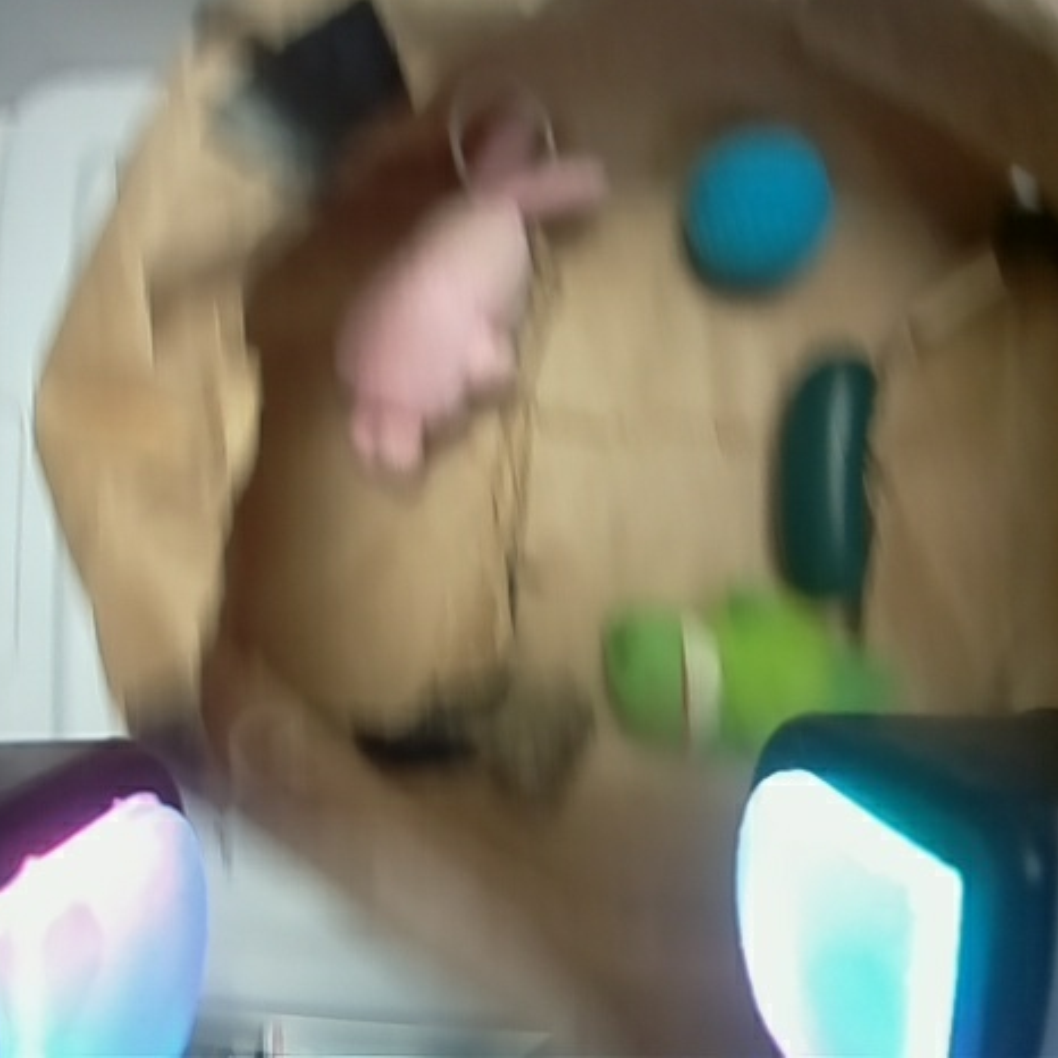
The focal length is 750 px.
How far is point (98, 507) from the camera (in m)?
0.123
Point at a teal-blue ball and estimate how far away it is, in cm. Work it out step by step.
Pixel: (754, 203)
Endpoints: (682, 210), (832, 210)
Apparent span = 832 - 682 = 150 px
Actual span: about 4.0 cm
Distance = focal length * actual span / apparent span = 750 * 4.0 / 150 = 20.0 cm
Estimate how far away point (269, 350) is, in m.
0.231
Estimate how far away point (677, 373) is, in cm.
22.8
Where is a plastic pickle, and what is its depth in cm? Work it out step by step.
Pixel: (825, 475)
Endpoints: (816, 601), (826, 358)
Apparent span = sqrt((826 - 816)^2 + (601 - 358)^2) = 243 px
Actual span: about 6.9 cm
Distance = focal length * actual span / apparent span = 750 * 6.9 / 243 = 21.3 cm
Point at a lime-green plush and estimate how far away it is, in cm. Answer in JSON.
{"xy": [739, 652], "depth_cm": 19.9}
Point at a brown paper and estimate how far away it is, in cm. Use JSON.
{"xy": [618, 423], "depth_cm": 22.8}
